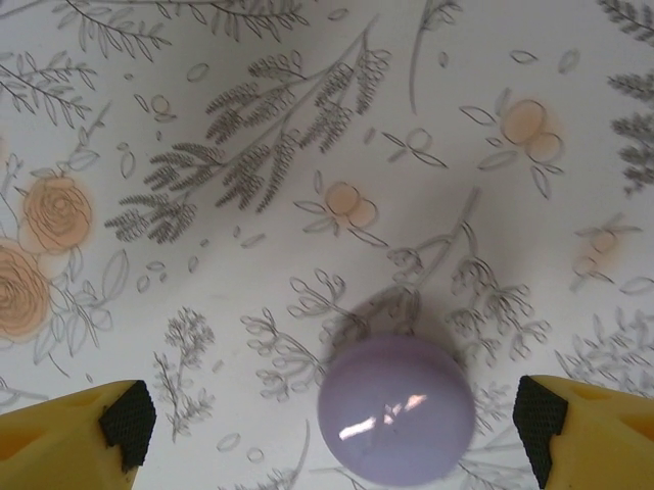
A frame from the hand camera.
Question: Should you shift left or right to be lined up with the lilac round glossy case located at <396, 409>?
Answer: right

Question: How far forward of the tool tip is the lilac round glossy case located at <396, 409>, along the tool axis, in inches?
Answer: 0.7

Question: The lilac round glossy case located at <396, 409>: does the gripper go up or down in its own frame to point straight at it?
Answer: down

